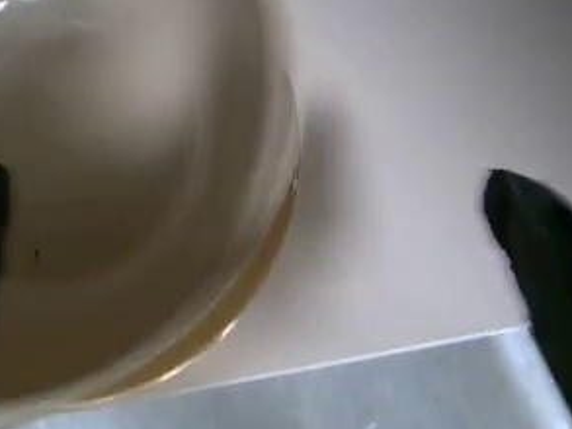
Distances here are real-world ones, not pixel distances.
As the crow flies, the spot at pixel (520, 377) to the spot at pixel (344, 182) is 43.2 cm.
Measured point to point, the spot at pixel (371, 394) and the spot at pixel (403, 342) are 39.4 cm apart.
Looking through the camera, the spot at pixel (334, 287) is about 20.4 cm away.
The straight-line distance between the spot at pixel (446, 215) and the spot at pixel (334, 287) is 4.0 cm.
